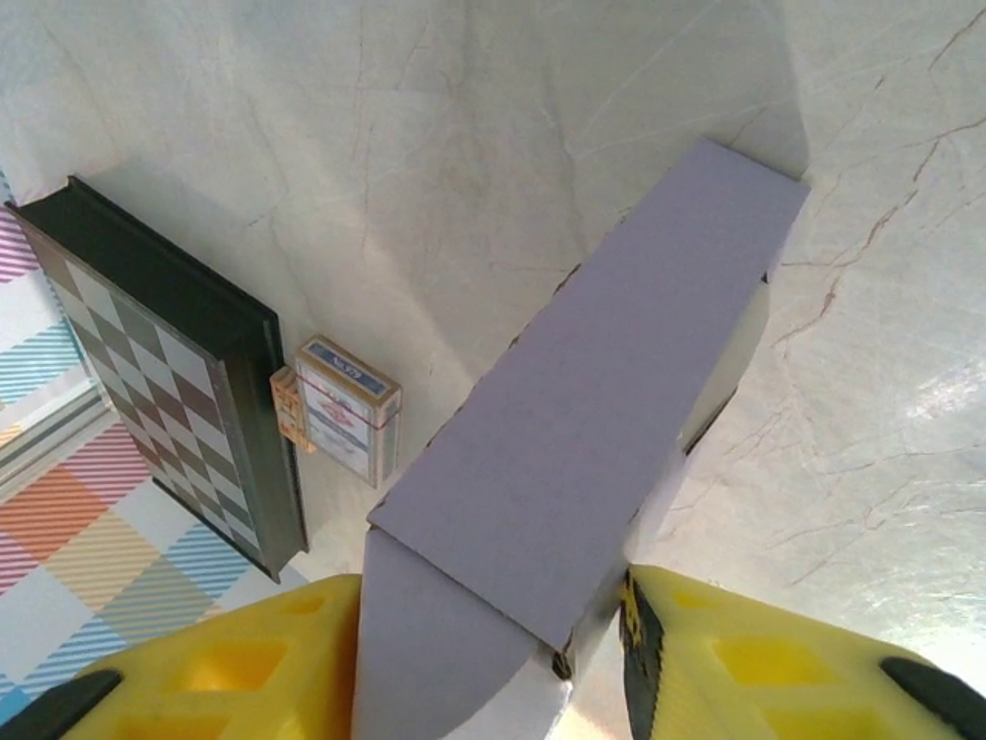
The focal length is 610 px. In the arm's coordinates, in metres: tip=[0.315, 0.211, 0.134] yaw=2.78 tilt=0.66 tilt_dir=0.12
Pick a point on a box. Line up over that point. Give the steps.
Box: pixel (600, 386)
Going straight down, the gripper lands at: (744, 244)
Gap right in the image ~ -0.001 m
Gap up in the image ~ 0.019 m (as if seen from straight overhead; perspective puts the point's pixel below the landing spot)
Image right, in the arm's axes = (cos(yaw), sin(yaw)) = (cos(2.78), sin(2.78)) = (-0.935, 0.354)
Image up, in the arm's axes = (-sin(yaw), cos(yaw)) = (-0.354, -0.935)
Move = gap right * image right + gap up * image up = -0.001 * (-0.935, 0.354) + 0.019 * (-0.354, -0.935) = (-0.006, -0.018) m
Target = tip + move = (0.315, 0.211) + (-0.006, -0.018) = (0.309, 0.193) m
Length of the move = sqrt((-0.006)**2 + (-0.018)**2) = 0.019 m
Already lined up (within 0.02 m)? 0.019 < 0.02, so yes
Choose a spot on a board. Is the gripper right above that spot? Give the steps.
Board: pixel (154, 370)
Going straight down, the gripper lands at: (744, 244)
Gap right in the image ~ -0.326 m
Gap up in the image ~ -0.177 m
Image right, in the arm's axes = (cos(yaw), sin(yaw)) = (cos(2.78), sin(2.78)) = (-0.935, 0.354)
Image up, in the arm's axes = (-sin(yaw), cos(yaw)) = (-0.354, -0.935)
Move = gap right * image right + gap up * image up = -0.326 * (-0.935, 0.354) + (-0.177) * (-0.354, -0.935) = (0.367, 0.050) m
Target = tip + move = (0.315, 0.211) + (0.367, 0.050) = (0.682, 0.261) m
Length of the move = sqrt(0.367**2 + 0.050**2) = 0.370 m
Lined up (within 0.02 m)? 0.370 >= 0.02, so no
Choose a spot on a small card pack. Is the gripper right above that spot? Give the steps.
Small card pack: pixel (342, 407)
Going straight down, the gripper lands at: (744, 244)
Gap right in the image ~ -0.170 m
Gap up in the image ~ -0.144 m
Image right, in the arm's axes = (cos(yaw), sin(yaw)) = (cos(2.78), sin(2.78)) = (-0.935, 0.354)
Image up, in the arm's axes = (-sin(yaw), cos(yaw)) = (-0.354, -0.935)
Move = gap right * image right + gap up * image up = -0.170 * (-0.935, 0.354) + (-0.144) * (-0.354, -0.935) = (0.210, 0.074) m
Target = tip + move = (0.315, 0.211) + (0.210, 0.074) = (0.525, 0.285) m
Length of the move = sqrt(0.210**2 + 0.074**2) = 0.223 m
Lined up (within 0.02 m)? 0.223 >= 0.02, so no
